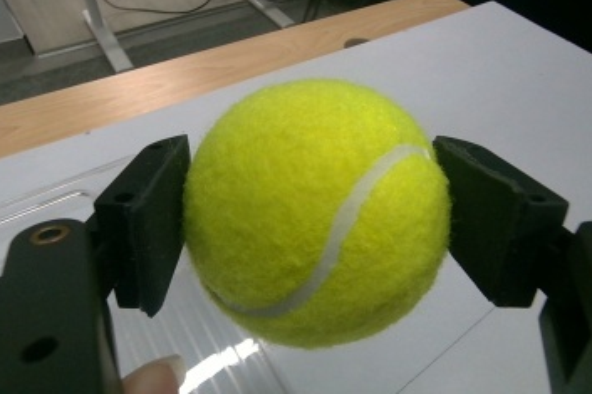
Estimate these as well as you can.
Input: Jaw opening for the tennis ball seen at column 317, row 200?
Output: 3 inches
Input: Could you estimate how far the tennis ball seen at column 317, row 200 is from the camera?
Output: 3 inches
